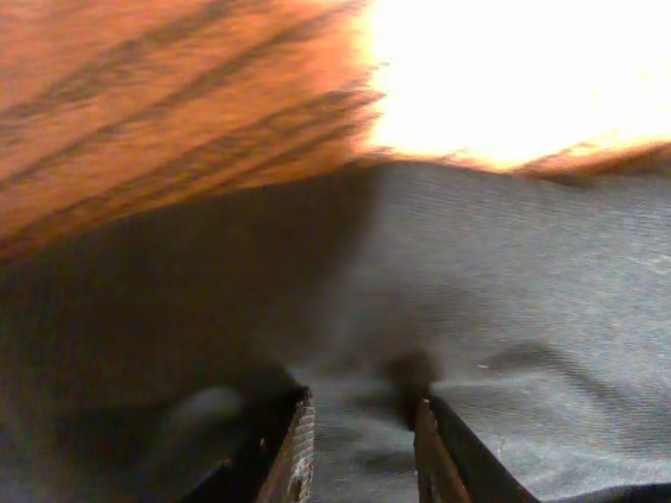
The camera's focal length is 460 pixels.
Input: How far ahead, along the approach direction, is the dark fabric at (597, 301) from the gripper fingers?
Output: 0.4 in
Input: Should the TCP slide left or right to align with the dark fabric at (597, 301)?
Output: right
